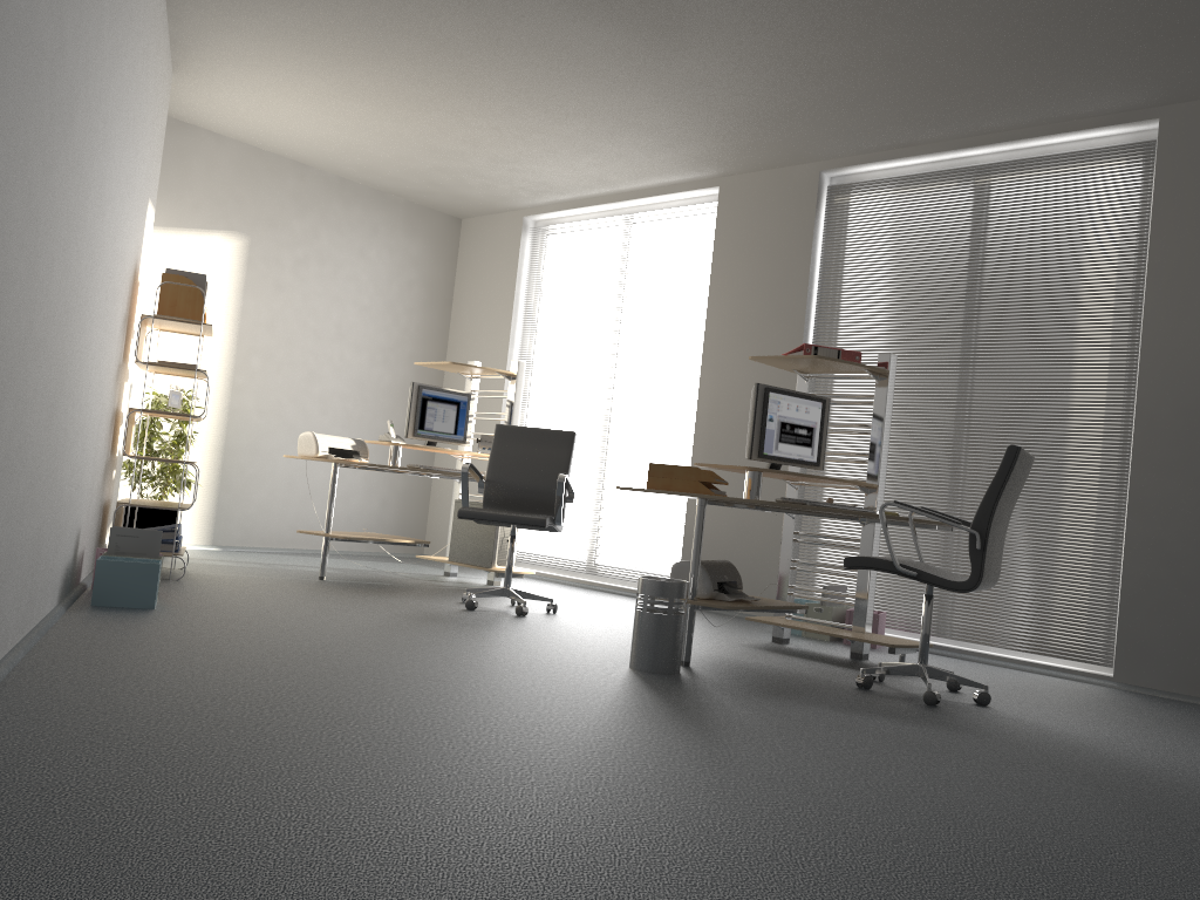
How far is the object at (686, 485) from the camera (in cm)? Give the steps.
Endpoints: (646, 487), (724, 492)
True size ≈ 34.7 cm
Apparent size = sqrt((724 - 646)^2 + (492 - 487)^2) = 78 px
Focal length ≈ 1040 px
Depth = focal length * true size / apparent size = 1040 * 34.7 / 78 = 462.7 cm
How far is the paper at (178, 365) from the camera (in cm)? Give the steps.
Endpoints: (155, 362), (197, 367)
True size ≈ 23.9 cm
Apparent size = sqrt((197 - 155)^2 + (367 - 362)^2) = 42 px
Depth = focal length * true size / apparent size = 1040 * 23.9 / 42 = 591.8 cm
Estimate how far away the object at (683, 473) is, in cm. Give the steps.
Endpoints: (648, 483), (728, 483)
True size ≈ 35.8 cm
Apparent size = 728 - 648 = 80 px
Depth = focal length * true size / apparent size = 1040 * 35.8 / 80 = 465.4 cm
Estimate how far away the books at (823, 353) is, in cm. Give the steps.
Endpoints: (784, 353), (860, 362)
True size ≈ 39.5 cm
Apparent size = sqrt((860 - 784)^2 + (362 - 353)^2) = 77 px
Depth = focal length * true size / apparent size = 1040 * 39.5 / 77 = 533.5 cm
